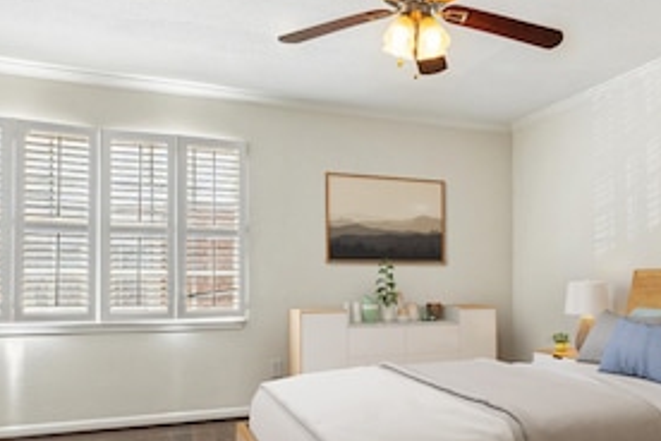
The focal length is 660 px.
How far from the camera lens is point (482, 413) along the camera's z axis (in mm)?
2443

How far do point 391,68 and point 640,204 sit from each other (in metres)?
2.14

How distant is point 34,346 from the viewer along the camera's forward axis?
5420 mm

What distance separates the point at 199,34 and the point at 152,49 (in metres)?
0.52

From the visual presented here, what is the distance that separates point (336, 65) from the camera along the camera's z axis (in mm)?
5037

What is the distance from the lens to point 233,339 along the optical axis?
5.78 m

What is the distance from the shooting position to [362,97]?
5.83 meters

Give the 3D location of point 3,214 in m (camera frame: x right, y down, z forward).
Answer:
(-2.29, 0.00, 5.47)

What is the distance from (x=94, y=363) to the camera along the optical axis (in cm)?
550

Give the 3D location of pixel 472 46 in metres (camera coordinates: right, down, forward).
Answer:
(0.99, -1.16, 4.45)

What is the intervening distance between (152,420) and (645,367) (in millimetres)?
3952

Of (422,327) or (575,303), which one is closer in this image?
(575,303)

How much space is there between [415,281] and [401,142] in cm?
133

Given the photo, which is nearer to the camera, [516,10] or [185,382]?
[516,10]

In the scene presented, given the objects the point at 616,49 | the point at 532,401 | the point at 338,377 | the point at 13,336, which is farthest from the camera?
the point at 13,336

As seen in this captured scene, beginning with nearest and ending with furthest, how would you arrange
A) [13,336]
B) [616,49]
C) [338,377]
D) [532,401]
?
[532,401] → [338,377] → [616,49] → [13,336]

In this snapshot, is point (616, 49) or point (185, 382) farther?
point (185, 382)

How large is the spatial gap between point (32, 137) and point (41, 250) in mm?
840

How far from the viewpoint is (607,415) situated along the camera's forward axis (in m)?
2.28

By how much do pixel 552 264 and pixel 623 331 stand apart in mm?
2401

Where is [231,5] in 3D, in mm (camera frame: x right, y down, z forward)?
(-508, -1207, 4114)

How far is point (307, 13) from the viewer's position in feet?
13.5

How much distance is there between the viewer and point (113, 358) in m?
5.54
